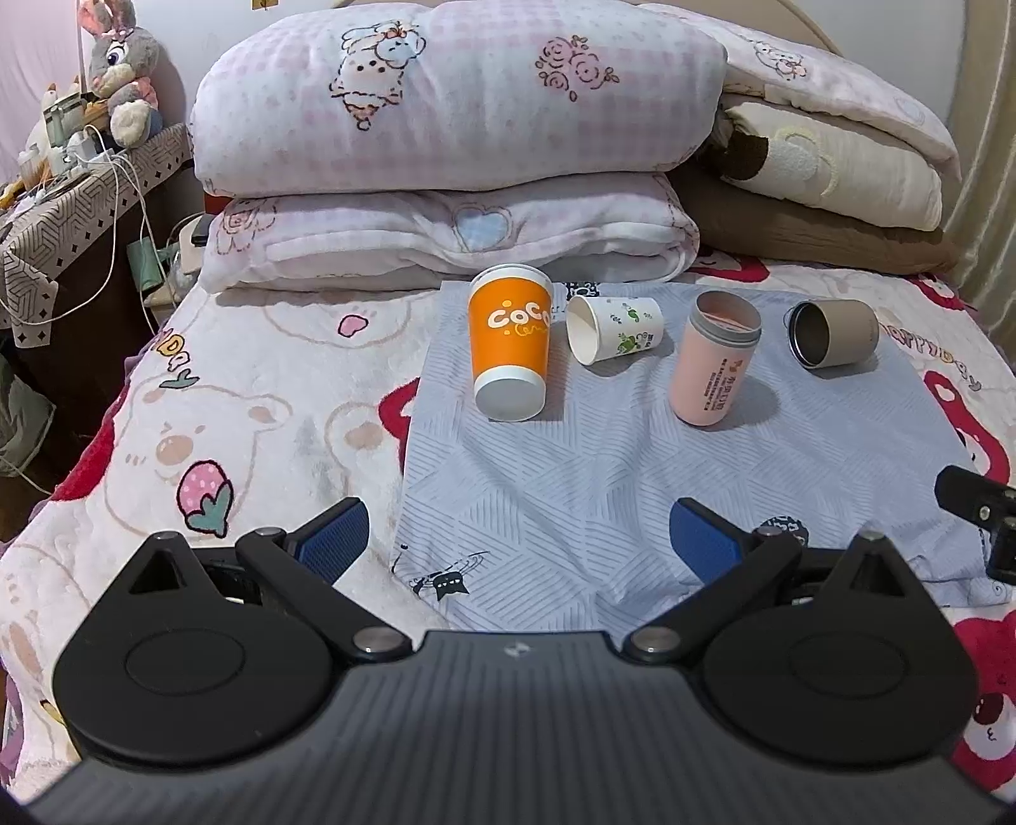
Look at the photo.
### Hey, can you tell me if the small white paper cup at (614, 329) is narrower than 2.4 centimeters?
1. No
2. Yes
1

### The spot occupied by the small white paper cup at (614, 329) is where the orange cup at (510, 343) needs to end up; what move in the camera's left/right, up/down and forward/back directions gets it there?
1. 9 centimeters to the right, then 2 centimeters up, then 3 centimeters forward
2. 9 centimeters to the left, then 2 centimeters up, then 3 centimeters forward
1

